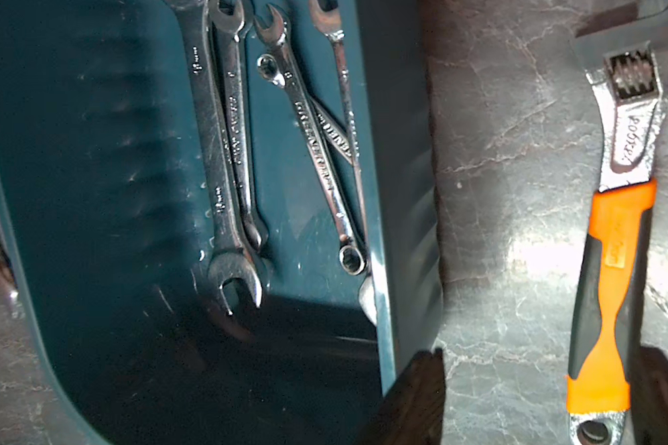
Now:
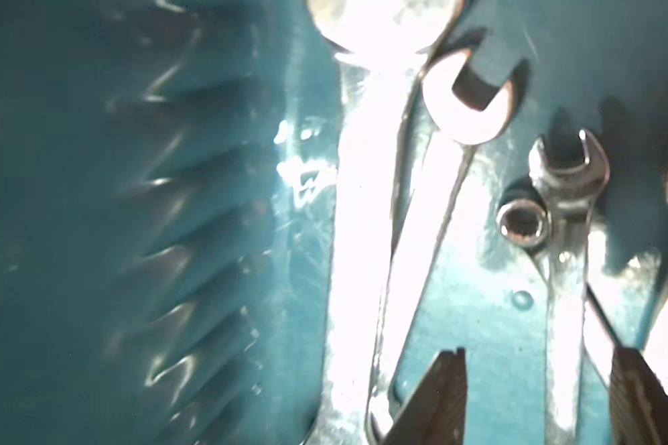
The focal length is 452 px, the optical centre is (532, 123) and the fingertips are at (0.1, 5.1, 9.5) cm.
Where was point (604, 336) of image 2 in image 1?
[329, 119]
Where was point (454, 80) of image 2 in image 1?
[218, 5]
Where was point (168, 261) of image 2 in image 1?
[123, 140]
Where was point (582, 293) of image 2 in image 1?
[306, 96]
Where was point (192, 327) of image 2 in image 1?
[142, 176]
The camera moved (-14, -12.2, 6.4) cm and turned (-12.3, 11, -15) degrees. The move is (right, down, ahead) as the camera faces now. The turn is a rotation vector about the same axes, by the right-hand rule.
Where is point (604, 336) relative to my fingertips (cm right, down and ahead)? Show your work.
Match in image 1: (329, 119)
Lens distortion: small
Without the rotation = (329, 119) rotated by (12.3, -11, 15) degrees = (226, -60)
Parallax in y = -60 - 336 = -396 px
Pixels from centre = -60 - 123 = -183 px
Depth = (focal length × move down - pixels from centre × move ahead) / parallax = (452 × (-12.2) - (-183) × 6.4) / (-396) = (-5514.4 - (-1171.2)) / (-396) = -4343.2 / (-396) = 11.0 cm
Right of the camera ≈ 1.7 cm
Down from the camera ≈ 4.8 cm
From the fingertips = (right, down, depth) - fingertips = (1.7, 4.8, 11.0) - (0.1, 5.1, 9.5) = (1.6, -0.3, 1.5) cm
Between the fingers? maybe
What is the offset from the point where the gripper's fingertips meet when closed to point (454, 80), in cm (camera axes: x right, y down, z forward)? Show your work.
Match in image 1: (218, 5)
Lens distortion: small
Without the rotation = (218, 5) rotated by (12.3, -11, 15) degrees = (89, -259)
Parallax in x = 89 - 454 = -365 px
Pixels from centre = 89 - 532 = -443 px
Depth = (focal length × move right - pixels from centre × move ahead) / parallax = (452 × (-14) - (-443) × 6.4) / (-365) = (-6328 - (-2835.2)) / (-365) = -3492.8 / (-365) = 9.6 cm
Right of the camera = (x - centre x) × depth / focal length = (454 - 532) × 9.6 / 452 = -1.7 cm
Down from the camera = (y - centre y) × depth / focal length = (80 - 123) × 9.6 / 452 = -0.9 cm
From the fingertips = (right, down, depth) - fingertips = (-1.7, -0.9, 9.6) - (0.1, 5.1, 9.5) = (-1.8, -6.0, 0.1) cm
Between the fingers? no
